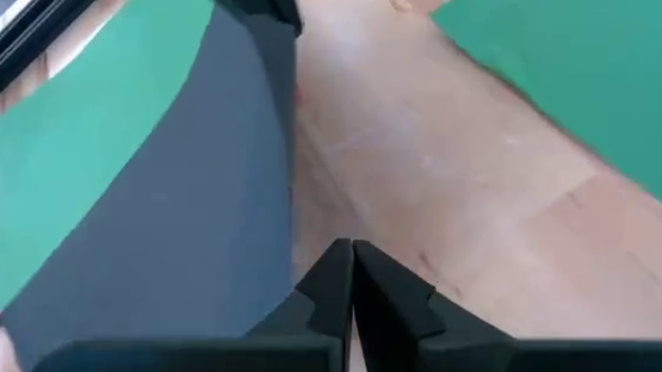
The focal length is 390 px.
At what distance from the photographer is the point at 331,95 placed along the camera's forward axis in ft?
0.772

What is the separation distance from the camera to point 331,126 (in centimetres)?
22.7

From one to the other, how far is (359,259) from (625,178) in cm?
12.9

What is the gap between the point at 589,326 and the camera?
0.470 ft

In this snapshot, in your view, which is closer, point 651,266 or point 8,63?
point 651,266

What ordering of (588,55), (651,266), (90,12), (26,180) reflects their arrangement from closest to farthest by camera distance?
1. (651,266)
2. (588,55)
3. (26,180)
4. (90,12)

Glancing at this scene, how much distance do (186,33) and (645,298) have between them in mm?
339

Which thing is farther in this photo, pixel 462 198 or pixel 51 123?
pixel 51 123

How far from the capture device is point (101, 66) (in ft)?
1.206

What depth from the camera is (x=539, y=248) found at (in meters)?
0.159

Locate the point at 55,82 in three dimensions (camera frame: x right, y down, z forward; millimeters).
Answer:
(-290, -109, 397)

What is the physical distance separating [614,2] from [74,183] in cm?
37.8

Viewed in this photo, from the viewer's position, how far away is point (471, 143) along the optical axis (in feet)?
0.615

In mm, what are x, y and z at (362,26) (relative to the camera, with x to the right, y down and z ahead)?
(19, -99, 244)

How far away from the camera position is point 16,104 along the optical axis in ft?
1.380

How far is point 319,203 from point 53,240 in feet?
0.764

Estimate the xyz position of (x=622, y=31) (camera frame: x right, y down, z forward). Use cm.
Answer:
(12.9, -6.8, 17.6)

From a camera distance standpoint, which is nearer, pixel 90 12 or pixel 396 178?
pixel 396 178

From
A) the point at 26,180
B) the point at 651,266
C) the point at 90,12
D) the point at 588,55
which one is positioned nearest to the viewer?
the point at 651,266

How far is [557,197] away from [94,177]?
0.318 meters

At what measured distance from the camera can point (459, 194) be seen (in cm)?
18.1

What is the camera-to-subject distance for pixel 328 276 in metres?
0.079

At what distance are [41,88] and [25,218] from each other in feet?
0.537
